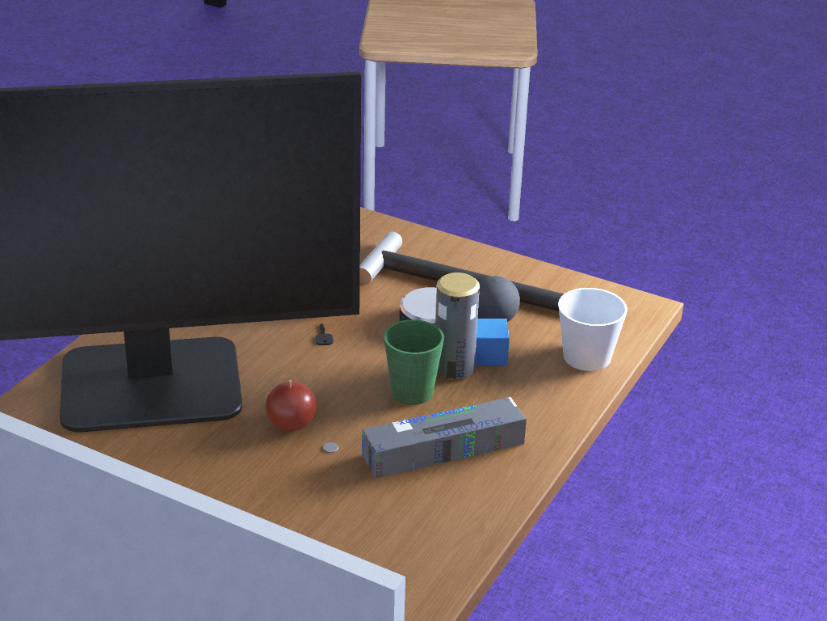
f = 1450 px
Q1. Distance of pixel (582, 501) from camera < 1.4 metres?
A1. No.

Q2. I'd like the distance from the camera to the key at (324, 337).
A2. 1.92 metres.

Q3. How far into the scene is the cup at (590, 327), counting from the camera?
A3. 1.83 metres.

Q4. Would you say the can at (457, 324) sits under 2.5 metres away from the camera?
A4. Yes.

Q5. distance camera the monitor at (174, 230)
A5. 1.71 metres.

